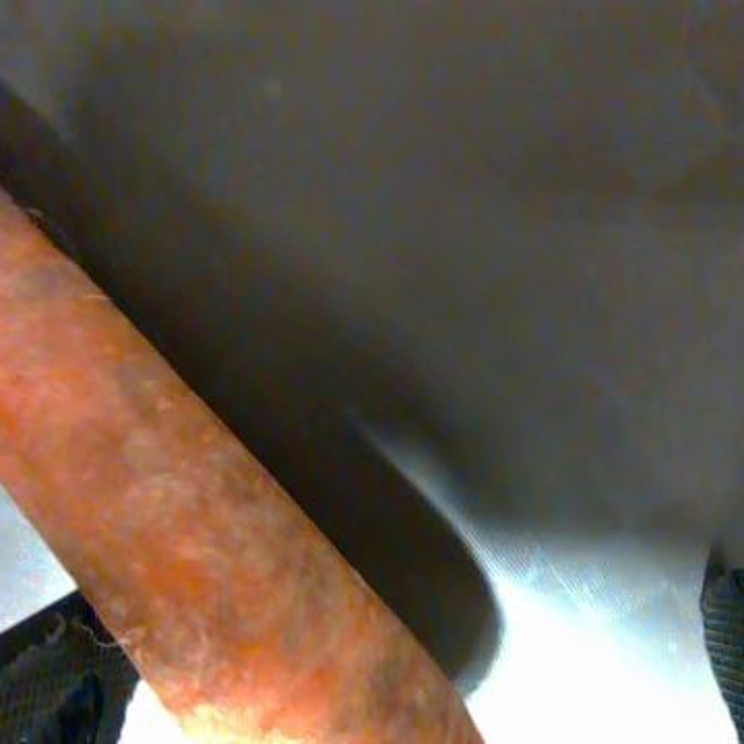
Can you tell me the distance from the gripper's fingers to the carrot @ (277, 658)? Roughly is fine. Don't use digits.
One inch.
